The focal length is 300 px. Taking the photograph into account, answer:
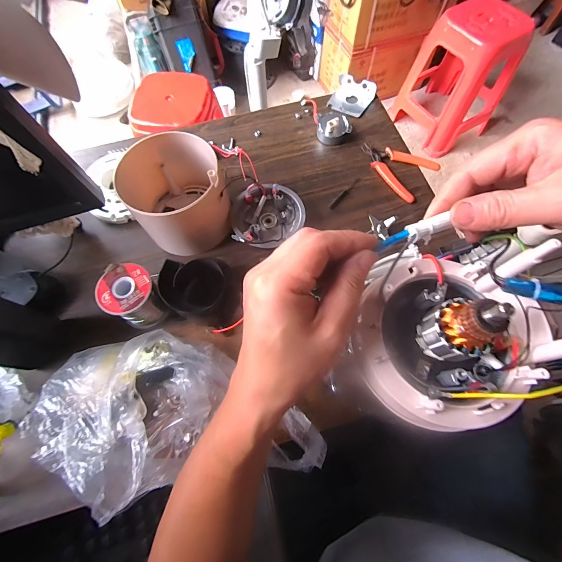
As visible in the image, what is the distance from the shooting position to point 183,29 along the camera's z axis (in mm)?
1223

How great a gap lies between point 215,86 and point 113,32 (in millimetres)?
669

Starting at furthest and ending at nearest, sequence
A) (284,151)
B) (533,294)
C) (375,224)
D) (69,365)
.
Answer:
(284,151)
(375,224)
(69,365)
(533,294)

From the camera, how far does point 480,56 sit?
1.086 m

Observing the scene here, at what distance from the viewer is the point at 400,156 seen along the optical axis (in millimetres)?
483

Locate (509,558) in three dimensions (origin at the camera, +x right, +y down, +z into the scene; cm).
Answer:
(23.1, 28.1, 30.2)

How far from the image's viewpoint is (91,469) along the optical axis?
10.03 inches

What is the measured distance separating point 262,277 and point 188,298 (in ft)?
0.799

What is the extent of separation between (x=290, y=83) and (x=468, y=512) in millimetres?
1803

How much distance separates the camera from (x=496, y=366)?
0.699 ft

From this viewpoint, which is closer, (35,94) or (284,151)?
(284,151)

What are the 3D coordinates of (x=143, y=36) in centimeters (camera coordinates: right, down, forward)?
(-57.7, -102.5, 125.5)

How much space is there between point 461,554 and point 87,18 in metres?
2.335

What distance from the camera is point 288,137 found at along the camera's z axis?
517mm

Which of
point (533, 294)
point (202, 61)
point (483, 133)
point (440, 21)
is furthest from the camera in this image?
point (483, 133)

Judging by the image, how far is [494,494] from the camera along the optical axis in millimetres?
522

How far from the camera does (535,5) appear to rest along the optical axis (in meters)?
1.557

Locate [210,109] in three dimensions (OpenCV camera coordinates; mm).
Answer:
(-243, -588, 1023)

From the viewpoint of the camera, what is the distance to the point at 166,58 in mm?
1281

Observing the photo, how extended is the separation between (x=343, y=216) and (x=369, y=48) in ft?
4.080

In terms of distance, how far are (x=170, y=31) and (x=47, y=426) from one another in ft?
4.902

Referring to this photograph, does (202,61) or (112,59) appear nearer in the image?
(202,61)

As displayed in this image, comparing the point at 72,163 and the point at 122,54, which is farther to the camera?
the point at 122,54
